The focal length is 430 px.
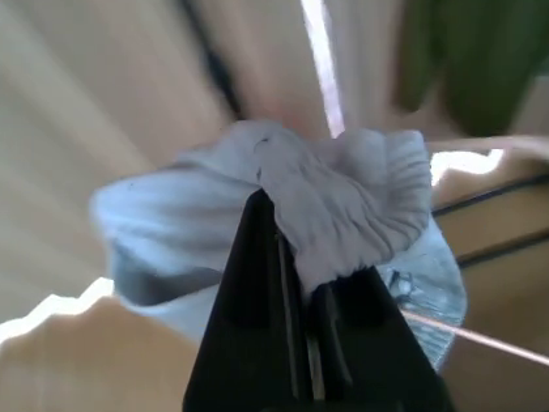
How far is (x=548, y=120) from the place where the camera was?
688 mm

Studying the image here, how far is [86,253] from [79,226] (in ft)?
0.442

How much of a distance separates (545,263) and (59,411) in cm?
142.0

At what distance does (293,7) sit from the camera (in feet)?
2.113

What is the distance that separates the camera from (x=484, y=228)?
109.3 cm

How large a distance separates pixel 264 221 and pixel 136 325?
133.0 centimetres

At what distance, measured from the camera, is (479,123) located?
78.5 cm

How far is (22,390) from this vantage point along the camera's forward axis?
1.323 m

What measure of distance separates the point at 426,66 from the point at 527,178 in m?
0.556

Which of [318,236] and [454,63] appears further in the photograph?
[454,63]

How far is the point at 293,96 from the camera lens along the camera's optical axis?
2.710 feet

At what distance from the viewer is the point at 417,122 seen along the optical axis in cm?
92.1

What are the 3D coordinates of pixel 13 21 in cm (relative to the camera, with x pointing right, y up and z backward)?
(-33.9, 24.0, -54.3)

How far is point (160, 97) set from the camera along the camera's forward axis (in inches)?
30.83

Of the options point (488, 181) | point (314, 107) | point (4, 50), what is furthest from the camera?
point (488, 181)

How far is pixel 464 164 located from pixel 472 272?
0.300 metres

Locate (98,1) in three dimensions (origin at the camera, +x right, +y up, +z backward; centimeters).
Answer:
(-25.1, 29.0, -60.1)

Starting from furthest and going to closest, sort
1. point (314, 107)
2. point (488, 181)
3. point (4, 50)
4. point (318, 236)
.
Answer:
1. point (488, 181)
2. point (314, 107)
3. point (4, 50)
4. point (318, 236)

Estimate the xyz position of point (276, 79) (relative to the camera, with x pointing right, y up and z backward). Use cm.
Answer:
(0.2, 23.2, -79.2)

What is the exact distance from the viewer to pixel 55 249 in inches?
41.60

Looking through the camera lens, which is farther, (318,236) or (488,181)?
(488,181)

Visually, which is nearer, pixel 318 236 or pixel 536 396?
pixel 318 236
